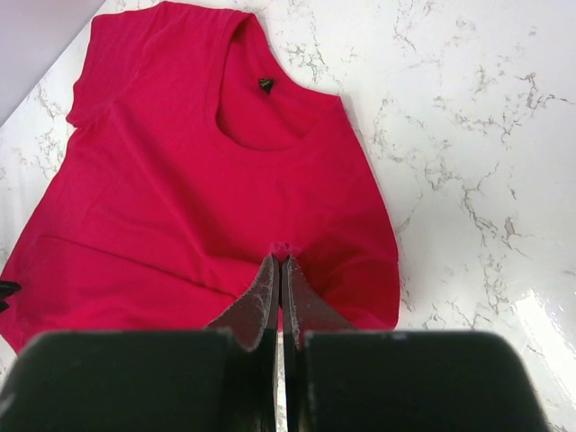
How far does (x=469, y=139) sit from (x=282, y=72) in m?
0.175

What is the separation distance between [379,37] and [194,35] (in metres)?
0.213

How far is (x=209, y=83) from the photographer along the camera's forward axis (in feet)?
1.196

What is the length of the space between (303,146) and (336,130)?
0.101 ft

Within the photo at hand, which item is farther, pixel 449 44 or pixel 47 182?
pixel 47 182

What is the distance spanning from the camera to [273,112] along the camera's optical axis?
0.319m

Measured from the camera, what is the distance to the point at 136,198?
40.2cm

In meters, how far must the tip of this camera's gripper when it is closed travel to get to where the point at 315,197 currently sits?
0.140

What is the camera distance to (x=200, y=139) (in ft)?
1.184

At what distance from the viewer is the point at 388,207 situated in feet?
0.851

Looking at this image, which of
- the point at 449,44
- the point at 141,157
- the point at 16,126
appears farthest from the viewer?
the point at 16,126

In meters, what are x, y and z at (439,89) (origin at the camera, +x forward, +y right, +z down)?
(0.252, 0.111, -0.092)

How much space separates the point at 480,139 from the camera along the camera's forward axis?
0.234 meters

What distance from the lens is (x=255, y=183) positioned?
31.6cm

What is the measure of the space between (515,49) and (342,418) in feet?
0.922

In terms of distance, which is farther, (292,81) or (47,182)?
(47,182)

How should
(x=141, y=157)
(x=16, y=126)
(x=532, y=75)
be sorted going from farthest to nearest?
1. (x=16, y=126)
2. (x=141, y=157)
3. (x=532, y=75)

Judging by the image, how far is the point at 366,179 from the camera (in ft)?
0.875

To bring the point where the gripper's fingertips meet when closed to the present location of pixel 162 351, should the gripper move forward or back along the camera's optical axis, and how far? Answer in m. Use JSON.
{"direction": "back", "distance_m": 0.116}

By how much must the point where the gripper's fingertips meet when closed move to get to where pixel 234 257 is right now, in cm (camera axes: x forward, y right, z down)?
(16.3, -4.4, 1.6)

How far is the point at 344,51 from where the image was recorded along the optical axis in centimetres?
29.7

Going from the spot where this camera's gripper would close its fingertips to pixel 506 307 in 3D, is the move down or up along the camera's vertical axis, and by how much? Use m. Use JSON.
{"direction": "down", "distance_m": 0.035}

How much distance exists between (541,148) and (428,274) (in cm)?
10.4

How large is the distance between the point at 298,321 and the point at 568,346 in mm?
200

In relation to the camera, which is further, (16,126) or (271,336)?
(16,126)

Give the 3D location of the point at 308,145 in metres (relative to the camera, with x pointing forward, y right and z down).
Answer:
(0.291, 0.018, -0.059)

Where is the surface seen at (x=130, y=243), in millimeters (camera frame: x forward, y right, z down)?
(393, -176, 30)
